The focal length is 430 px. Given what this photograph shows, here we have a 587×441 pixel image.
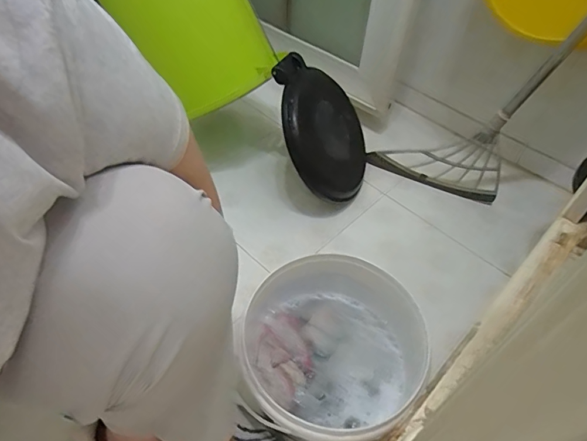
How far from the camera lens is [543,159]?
936mm

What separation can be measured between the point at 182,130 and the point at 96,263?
0.12 metres

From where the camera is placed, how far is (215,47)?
770 millimetres

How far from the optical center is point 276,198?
0.90m

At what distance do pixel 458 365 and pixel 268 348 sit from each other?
282mm

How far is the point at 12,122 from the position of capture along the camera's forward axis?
0.19 metres

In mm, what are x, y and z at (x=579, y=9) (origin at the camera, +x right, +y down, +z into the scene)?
(516, -381, 776)

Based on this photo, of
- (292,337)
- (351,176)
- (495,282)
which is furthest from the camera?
(351,176)

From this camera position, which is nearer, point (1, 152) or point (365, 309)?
point (1, 152)

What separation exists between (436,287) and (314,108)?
15.11 inches

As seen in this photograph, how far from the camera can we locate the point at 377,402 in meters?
0.57

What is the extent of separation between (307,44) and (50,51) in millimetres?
897

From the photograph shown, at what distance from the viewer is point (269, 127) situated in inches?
40.31

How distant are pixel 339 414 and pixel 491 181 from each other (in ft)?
1.91

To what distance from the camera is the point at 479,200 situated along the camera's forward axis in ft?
2.92

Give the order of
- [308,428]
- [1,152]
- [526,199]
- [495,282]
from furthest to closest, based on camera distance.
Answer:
1. [526,199]
2. [495,282]
3. [308,428]
4. [1,152]

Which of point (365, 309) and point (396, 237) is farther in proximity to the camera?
point (396, 237)

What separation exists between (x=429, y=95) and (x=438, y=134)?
10.0 centimetres

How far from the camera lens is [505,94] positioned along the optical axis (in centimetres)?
91.9

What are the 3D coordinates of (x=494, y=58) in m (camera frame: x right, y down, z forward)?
(0.412, -0.332, 0.884)

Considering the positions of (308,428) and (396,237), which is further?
(396,237)

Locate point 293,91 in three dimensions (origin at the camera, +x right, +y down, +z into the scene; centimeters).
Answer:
(0.1, -23.0, 76.9)

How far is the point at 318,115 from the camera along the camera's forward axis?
78.6 centimetres
